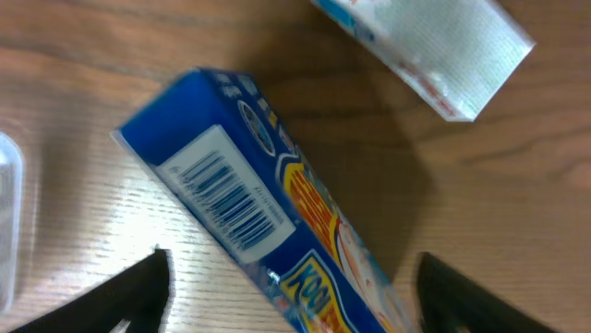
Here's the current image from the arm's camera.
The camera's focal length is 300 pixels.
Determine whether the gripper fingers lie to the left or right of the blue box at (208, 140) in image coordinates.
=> Right.
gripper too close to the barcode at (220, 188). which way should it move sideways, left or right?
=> Right.
